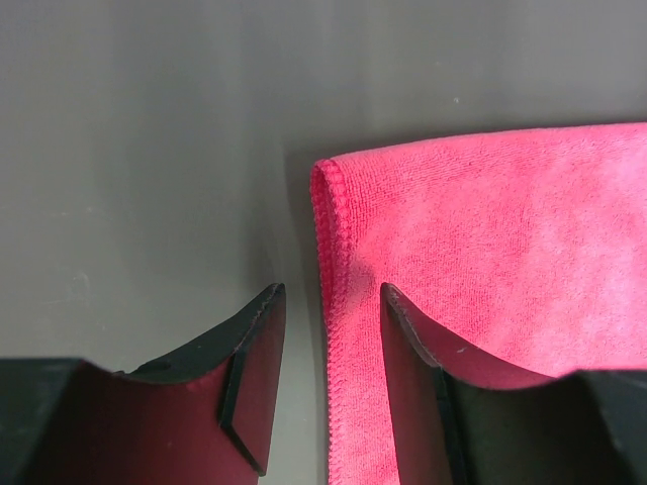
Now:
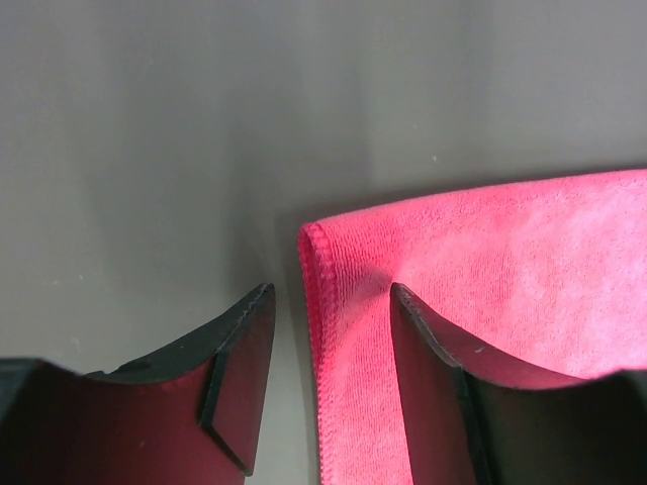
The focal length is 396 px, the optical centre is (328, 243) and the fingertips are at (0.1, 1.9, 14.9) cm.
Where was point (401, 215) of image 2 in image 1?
[419, 153]
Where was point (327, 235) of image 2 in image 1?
[341, 170]
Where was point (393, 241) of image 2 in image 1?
[410, 180]
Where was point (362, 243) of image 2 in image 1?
[377, 179]
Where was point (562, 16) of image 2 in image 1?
out of view
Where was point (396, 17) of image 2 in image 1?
out of view
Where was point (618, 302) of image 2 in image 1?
[639, 264]
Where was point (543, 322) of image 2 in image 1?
[560, 280]
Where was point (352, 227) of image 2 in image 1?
[367, 163]
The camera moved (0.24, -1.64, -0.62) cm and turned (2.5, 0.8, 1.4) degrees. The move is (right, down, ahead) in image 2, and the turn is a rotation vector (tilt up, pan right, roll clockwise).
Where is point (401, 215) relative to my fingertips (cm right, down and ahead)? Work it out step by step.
Match in image 1: (419, 153)
Lens distortion: small
With the camera's turn undone = (419, 153) rotated by (-2.5, -0.8, -1.4) degrees = (410, 169)
Disparity in y = 169 - 215 = -46 px
Pixels from centre = 169 - 243 = -74 px
Depth = (focal length * move down - pixels from centre * move ahead) / disparity = (396 * (-1.64) - (-74) * (-0.62)) / (-46) = (-649.44 - 45.88) / (-46) = -695.32 / (-46) = 15.1 cm
Right of the camera = (x - centre x) * depth / focal length = (401 - 328) * 15.1 / 396 = 2.8 cm
Down from the camera = (y - centre y) * depth / focal length = (215 - 243) * 15.1 / 396 = -1.1 cm
Offset = (right, down, depth) - fingertips = (2.8, -1.1, 15.1) - (0.1, 1.9, 14.9) = (2.7, -3.0, 0.2) cm
Between the fingers? no
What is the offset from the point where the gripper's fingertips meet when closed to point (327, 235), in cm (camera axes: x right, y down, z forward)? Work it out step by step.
Match in image 1: (341, 170)
Lens distortion: small
With the camera's turn undone = (341, 170) rotated by (-2.5, -0.8, -1.4) degrees = (334, 188)
Disparity in y = 188 - 235 = -47 px
Pixels from centre = 188 - 243 = -55 px
Depth = (focal length * move down - pixels from centre * move ahead) / disparity = (396 * (-1.64) - (-55) * (-0.62)) / (-47) = (-649.44 - 34.1) / (-47) = -683.54 / (-47) = 14.5 cm
Right of the camera = (x - centre x) * depth / focal length = (327 - 328) * 14.5 / 396 = 0.0 cm
Down from the camera = (y - centre y) * depth / focal length = (235 - 243) * 14.5 / 396 = -0.3 cm
Offset = (right, down, depth) - fingertips = (0.0, -0.3, 14.5) - (0.1, 1.9, 14.9) = (-0.1, -2.2, -0.4) cm
Between the fingers? maybe
